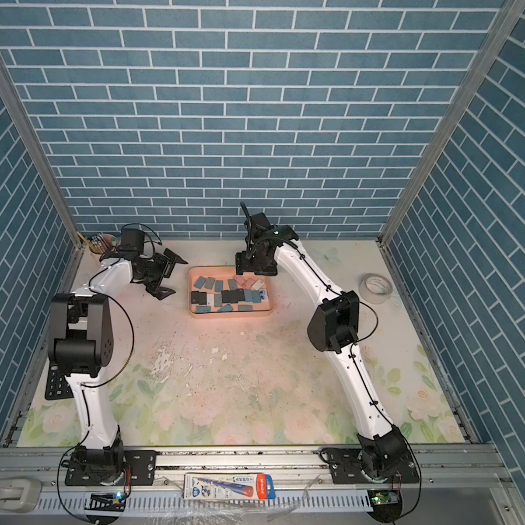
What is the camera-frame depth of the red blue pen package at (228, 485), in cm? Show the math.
True span ≈ 20.8 cm
Opposite edges: (183, 485), (274, 485)
Apparent span = 274 − 183 = 91 px
Focal length ≈ 320 px
Depth = focal length × true span / apparent span = 320 × 20.8 / 91 = 73.1 cm
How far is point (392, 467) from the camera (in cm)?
69.6
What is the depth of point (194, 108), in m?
0.89
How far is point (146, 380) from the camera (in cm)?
88.9
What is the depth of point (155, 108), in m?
0.89
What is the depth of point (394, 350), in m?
0.95
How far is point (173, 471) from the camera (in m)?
0.76
